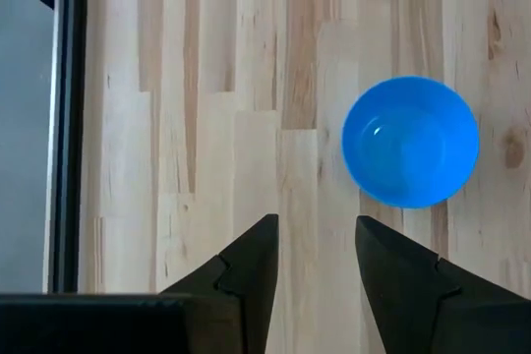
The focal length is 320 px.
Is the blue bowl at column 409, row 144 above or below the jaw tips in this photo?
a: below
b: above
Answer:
b
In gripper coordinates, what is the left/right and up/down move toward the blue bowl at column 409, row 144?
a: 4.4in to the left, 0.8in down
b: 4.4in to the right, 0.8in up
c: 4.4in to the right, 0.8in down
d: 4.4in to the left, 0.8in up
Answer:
c
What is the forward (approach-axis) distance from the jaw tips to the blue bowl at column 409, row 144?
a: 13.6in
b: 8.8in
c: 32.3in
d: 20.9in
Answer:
b
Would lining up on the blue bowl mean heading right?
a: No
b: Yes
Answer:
b
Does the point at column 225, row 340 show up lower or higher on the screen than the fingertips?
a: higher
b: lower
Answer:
b
